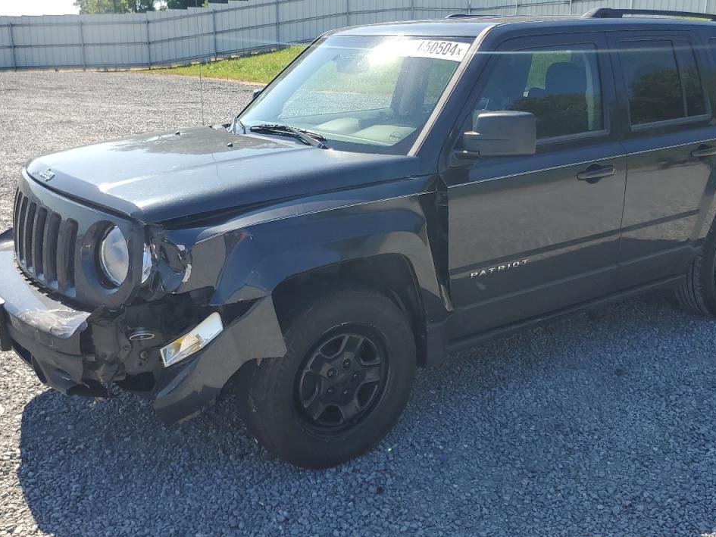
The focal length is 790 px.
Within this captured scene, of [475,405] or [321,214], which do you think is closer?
[321,214]

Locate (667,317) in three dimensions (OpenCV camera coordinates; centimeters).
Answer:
(216, 34, 549)

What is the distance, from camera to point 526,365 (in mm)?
4700

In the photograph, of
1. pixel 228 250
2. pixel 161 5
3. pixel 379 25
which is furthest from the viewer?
pixel 161 5

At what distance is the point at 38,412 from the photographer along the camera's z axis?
408 centimetres

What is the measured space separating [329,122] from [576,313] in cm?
177

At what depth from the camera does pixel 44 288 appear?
3.57 m

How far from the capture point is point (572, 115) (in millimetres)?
4303

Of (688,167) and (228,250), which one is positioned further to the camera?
(688,167)

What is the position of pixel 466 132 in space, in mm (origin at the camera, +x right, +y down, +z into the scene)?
(509, -636, 3692)

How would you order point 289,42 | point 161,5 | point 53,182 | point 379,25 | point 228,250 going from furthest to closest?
point 161,5, point 289,42, point 379,25, point 53,182, point 228,250

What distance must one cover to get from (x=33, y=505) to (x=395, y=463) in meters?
1.54

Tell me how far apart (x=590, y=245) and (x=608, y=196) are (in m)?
0.30

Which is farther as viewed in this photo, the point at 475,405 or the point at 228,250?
the point at 475,405

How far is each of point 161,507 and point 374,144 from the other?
189 cm

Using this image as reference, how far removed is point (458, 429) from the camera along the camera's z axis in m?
3.97

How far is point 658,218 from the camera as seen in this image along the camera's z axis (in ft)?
15.6

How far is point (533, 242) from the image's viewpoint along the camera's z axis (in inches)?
163

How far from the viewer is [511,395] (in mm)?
4323

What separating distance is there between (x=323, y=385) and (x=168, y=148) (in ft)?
4.90

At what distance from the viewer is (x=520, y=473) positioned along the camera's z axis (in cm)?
360

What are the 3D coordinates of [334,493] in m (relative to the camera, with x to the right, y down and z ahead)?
(-0.10, 0.96, 3.44)

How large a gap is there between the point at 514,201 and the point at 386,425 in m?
1.29
